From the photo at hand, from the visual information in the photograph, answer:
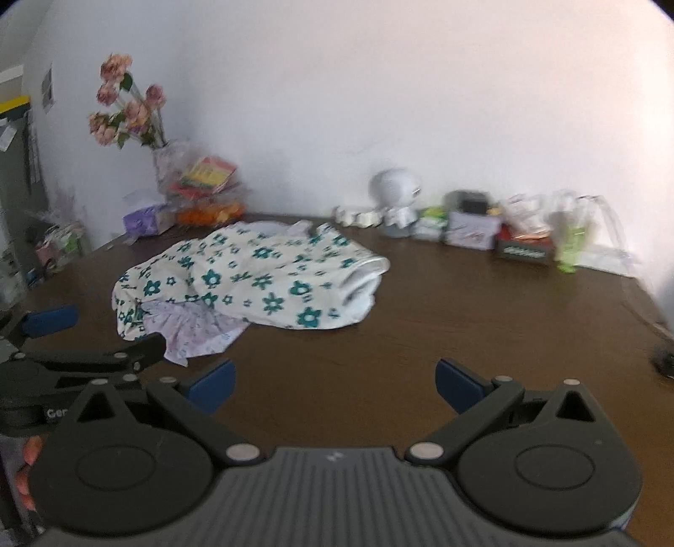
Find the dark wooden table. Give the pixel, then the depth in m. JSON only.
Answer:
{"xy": [464, 316], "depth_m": 0.391}

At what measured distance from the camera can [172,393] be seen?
75 mm

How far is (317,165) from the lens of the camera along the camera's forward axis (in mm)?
719

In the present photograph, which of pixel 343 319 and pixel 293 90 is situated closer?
pixel 343 319

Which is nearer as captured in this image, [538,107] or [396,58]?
[538,107]

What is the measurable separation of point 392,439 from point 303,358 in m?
0.143

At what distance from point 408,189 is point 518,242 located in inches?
9.34

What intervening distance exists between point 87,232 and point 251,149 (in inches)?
68.07

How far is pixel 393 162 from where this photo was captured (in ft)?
2.085

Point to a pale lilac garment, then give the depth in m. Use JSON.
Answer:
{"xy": [194, 333], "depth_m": 0.374}

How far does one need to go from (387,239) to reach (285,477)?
23.58 inches

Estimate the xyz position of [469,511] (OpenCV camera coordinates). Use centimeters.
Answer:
(2.1, 3.7, 3.8)

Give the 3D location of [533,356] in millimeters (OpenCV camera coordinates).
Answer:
(229, 84, 311)

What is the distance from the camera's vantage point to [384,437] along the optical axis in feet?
0.829

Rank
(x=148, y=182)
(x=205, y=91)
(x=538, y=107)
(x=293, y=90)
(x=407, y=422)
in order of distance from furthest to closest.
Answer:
(x=148, y=182) > (x=205, y=91) > (x=293, y=90) > (x=538, y=107) > (x=407, y=422)

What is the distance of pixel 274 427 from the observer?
269 millimetres

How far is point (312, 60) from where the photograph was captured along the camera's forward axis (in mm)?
577

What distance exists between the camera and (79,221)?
5.376 feet

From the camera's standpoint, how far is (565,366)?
28.8 centimetres
